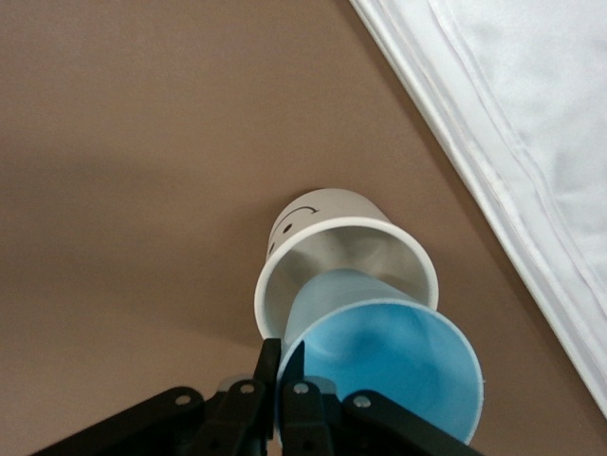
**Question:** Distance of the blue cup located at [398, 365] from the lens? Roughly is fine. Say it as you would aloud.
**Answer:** seven inches

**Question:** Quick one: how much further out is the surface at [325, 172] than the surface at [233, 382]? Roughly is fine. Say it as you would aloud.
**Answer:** five inches

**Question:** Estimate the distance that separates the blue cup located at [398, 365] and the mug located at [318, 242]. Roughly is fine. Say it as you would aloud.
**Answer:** four inches

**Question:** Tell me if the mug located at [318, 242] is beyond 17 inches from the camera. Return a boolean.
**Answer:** false

